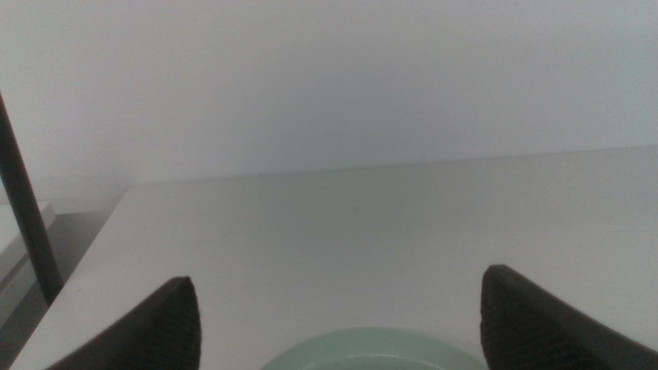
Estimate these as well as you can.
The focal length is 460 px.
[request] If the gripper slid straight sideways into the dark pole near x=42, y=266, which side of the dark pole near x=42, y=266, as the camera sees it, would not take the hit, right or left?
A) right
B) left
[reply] B
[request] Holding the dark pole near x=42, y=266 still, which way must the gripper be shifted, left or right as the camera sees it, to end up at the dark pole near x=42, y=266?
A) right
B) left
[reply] B
